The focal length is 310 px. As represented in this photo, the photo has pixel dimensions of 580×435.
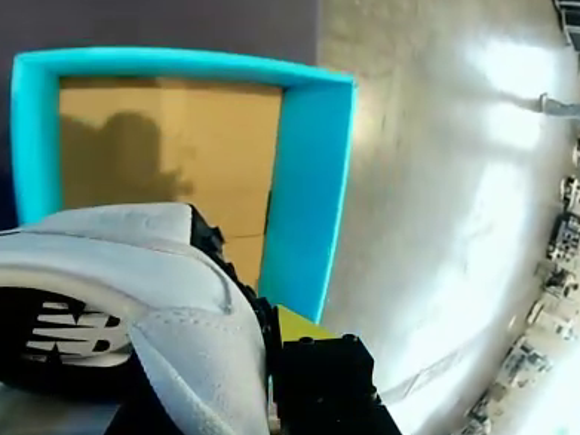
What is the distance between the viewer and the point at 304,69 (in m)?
0.250

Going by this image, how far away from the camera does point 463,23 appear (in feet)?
5.411

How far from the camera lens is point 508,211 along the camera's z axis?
114.88 inches

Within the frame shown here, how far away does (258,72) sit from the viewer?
26.2 centimetres

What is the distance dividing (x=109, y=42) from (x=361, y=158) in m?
1.392

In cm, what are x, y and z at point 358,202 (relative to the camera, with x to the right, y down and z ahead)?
(36.1, -7.5, 162.3)

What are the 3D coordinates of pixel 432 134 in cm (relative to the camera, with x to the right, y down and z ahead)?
(90.6, -49.9, 177.1)

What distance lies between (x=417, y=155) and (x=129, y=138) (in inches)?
68.79

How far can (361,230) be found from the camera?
170.6 cm

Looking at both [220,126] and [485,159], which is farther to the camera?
[485,159]

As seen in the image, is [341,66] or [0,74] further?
[341,66]

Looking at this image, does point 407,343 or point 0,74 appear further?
point 407,343

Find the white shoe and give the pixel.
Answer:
(58, 275)

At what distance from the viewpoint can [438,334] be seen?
291.7cm

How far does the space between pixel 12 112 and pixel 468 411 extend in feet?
32.231

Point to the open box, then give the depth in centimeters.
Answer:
(301, 201), 37.1 centimeters

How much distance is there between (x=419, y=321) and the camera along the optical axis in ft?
8.281

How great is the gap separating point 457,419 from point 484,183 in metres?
7.421

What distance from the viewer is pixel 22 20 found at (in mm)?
200
